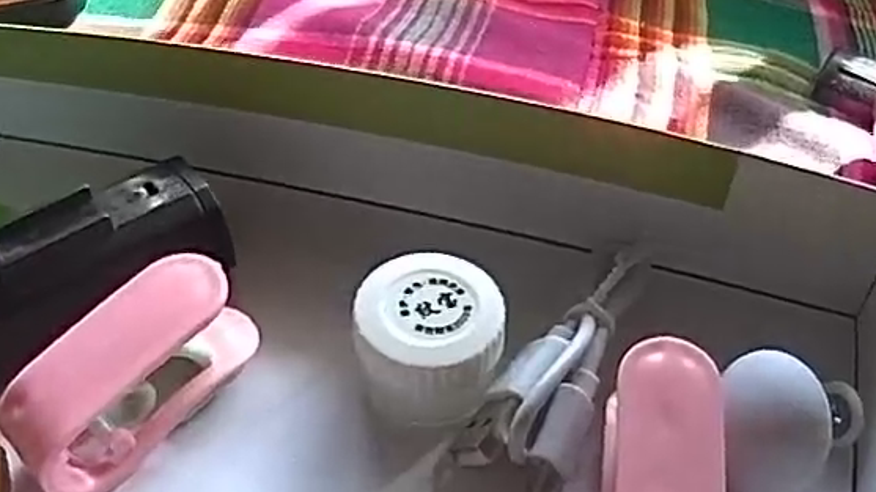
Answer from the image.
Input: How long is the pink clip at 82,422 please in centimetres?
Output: ~5 centimetres
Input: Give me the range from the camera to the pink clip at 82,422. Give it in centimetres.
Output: ~15 centimetres
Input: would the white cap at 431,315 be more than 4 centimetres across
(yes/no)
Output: no
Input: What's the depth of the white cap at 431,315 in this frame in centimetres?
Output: ~17 centimetres
